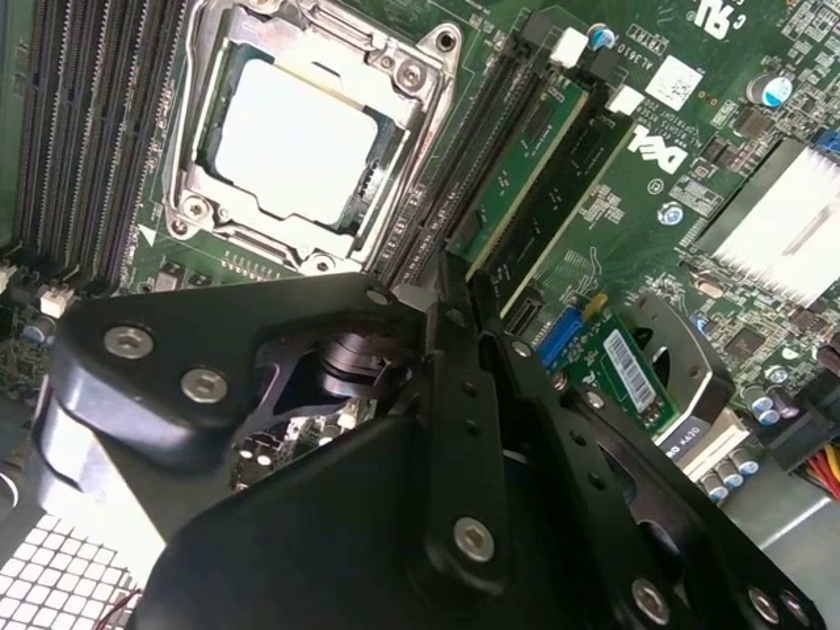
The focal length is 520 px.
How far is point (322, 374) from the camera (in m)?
0.112
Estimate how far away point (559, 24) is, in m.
0.132
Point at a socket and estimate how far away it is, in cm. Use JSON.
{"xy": [302, 139], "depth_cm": 16.0}
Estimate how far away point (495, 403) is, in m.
0.096
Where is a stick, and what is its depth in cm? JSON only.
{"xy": [526, 164], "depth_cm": 15.4}
